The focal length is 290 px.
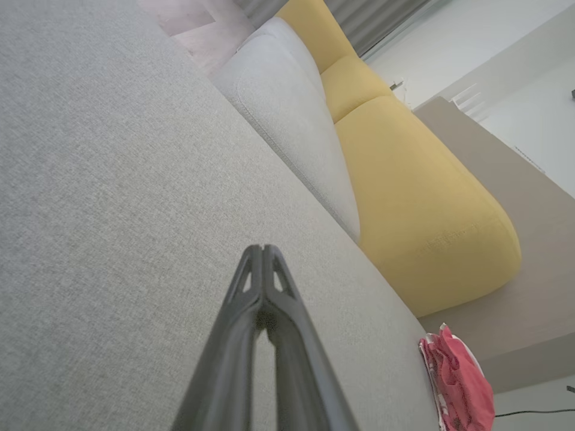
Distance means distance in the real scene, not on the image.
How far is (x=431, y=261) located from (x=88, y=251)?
81.7 cm

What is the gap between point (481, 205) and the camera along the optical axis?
0.792m

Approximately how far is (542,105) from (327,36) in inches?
64.88

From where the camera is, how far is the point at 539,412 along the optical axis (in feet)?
2.724

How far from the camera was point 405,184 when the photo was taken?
38.52 inches

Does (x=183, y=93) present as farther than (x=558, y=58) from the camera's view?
No

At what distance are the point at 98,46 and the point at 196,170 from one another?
0.143m

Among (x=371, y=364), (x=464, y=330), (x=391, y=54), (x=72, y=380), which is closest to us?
(x=72, y=380)

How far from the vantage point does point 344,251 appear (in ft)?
1.590

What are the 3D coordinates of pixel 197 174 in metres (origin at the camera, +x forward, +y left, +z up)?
(0.267, 0.083, 0.038)

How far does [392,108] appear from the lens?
56.08 inches

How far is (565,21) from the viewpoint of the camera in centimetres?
163.1

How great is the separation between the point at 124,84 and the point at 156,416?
0.261m

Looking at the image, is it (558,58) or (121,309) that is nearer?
(121,309)

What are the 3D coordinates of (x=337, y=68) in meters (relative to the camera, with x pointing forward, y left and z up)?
(2.446, -0.396, 1.183)

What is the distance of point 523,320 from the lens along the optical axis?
0.804 m

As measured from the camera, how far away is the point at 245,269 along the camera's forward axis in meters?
0.092

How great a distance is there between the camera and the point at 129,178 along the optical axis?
202 millimetres

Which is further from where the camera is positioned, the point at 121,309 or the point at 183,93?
the point at 183,93

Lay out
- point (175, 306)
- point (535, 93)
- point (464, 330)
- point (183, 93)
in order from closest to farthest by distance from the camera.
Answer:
point (175, 306) < point (183, 93) < point (464, 330) < point (535, 93)

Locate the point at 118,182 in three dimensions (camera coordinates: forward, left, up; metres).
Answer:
(0.193, 0.116, 0.023)

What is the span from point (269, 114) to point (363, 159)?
670mm

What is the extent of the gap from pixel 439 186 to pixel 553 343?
488mm
